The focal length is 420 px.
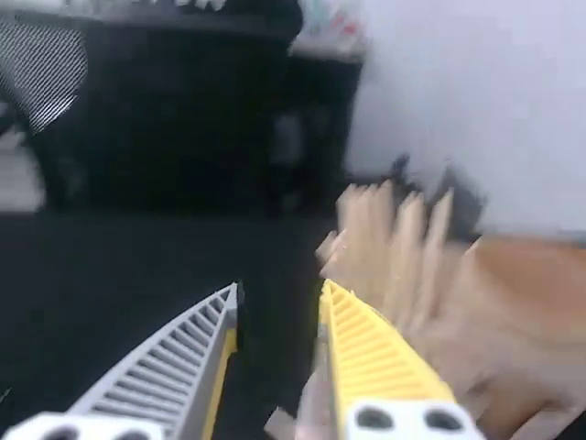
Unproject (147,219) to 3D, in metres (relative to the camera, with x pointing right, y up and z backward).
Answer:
(-0.168, -0.006, -0.521)

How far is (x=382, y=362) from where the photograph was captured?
0.293 feet

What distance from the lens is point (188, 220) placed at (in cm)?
52.8

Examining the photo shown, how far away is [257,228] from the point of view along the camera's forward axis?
527 millimetres

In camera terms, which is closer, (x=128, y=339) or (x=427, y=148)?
(x=128, y=339)

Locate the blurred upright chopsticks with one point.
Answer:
(395, 228)

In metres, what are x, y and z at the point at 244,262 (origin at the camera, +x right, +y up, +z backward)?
(-0.044, -0.055, -0.474)

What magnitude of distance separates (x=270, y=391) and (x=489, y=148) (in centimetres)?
74.1

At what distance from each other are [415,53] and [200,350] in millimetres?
1088

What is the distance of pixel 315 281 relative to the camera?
18.13 inches

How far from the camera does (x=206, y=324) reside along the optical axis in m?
0.103

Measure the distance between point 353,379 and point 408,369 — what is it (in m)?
0.012

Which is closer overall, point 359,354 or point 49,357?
point 359,354

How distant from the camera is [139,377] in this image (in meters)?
0.084

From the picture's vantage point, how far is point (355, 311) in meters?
0.110

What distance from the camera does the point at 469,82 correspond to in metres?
0.899

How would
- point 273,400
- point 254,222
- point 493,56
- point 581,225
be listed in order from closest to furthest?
point 273,400
point 254,222
point 581,225
point 493,56

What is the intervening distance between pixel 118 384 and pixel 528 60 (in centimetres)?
89.7
